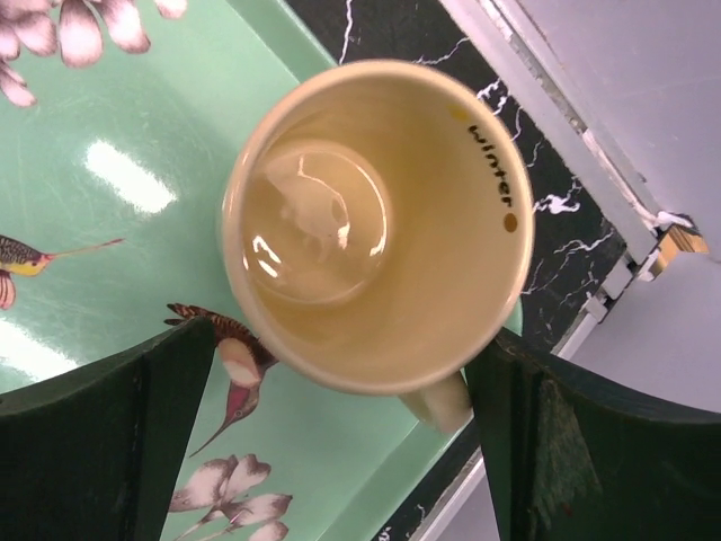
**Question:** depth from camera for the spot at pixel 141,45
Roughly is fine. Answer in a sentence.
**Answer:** Relative to the camera, the spot at pixel 141,45 sits at a depth of 17 centimeters.

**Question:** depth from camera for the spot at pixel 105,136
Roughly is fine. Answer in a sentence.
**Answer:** Relative to the camera, the spot at pixel 105,136 sits at a depth of 17 centimeters.

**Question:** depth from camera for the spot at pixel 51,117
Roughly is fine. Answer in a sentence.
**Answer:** Relative to the camera, the spot at pixel 51,117 sits at a depth of 16 centimeters.

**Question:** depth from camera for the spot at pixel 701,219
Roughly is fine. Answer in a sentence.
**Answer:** Relative to the camera, the spot at pixel 701,219 sits at a depth of 27 centimeters.

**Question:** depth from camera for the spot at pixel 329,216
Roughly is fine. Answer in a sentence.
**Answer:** Relative to the camera, the spot at pixel 329,216 sits at a depth of 19 centimeters.

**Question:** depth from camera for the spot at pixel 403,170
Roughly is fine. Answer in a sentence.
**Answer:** Relative to the camera, the spot at pixel 403,170 sits at a depth of 17 centimeters.

